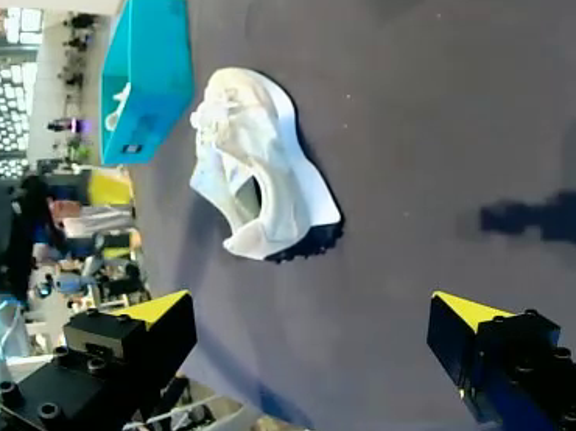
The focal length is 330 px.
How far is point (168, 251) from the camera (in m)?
0.769
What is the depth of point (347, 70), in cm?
34.6
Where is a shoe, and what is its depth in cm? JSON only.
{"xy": [262, 171], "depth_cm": 33.6}
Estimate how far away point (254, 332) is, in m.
0.508
